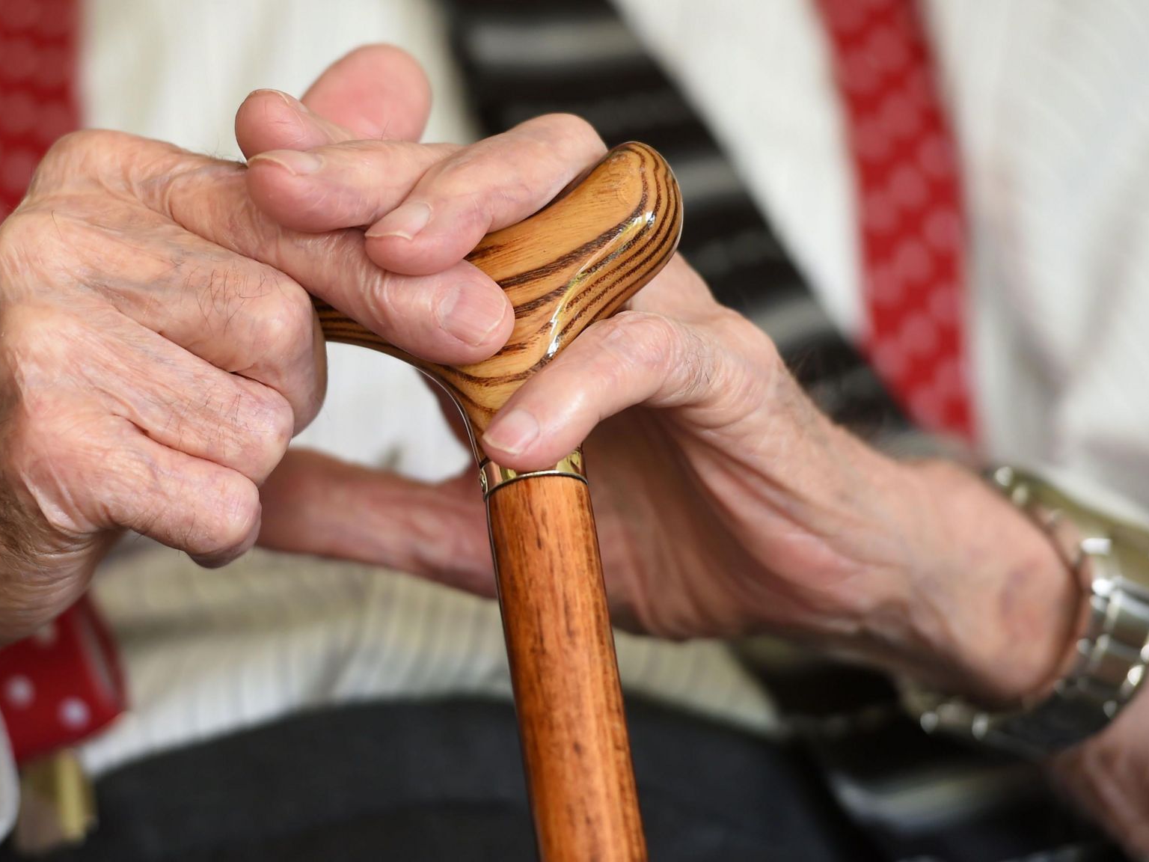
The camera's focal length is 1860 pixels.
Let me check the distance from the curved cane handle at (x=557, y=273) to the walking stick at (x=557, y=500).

Roughly 2 in

